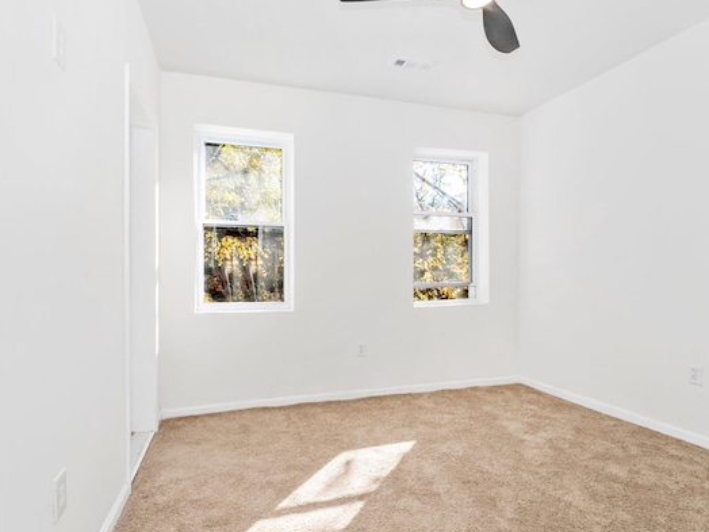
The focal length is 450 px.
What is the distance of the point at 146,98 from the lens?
9.26ft

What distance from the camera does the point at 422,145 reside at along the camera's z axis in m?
4.19

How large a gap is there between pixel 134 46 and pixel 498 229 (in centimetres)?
334

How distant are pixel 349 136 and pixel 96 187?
2504mm

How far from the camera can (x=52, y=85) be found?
1359 millimetres

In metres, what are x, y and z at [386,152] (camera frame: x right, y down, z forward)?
(0.28, -1.00, 4.05)

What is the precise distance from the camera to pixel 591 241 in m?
3.69

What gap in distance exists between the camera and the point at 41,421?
1237mm

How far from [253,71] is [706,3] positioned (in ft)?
9.50

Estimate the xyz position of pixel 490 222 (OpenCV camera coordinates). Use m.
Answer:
(1.30, -0.41, 4.39)

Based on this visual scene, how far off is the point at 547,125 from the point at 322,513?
12.2ft

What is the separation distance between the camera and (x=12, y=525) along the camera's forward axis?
107cm

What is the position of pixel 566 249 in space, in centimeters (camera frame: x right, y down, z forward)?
(182, -14, 394)

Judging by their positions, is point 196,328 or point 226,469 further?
point 196,328

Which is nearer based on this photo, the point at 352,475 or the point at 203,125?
the point at 352,475

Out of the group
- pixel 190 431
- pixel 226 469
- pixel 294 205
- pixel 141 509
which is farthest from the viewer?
pixel 294 205

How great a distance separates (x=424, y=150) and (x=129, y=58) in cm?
264

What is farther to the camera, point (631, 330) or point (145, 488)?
point (631, 330)

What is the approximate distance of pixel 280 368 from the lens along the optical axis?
12.0 ft

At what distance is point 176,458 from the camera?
262cm

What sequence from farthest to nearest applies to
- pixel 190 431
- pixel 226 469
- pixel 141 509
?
pixel 190 431
pixel 226 469
pixel 141 509

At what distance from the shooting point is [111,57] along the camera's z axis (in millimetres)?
2008

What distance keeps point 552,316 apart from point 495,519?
2481mm
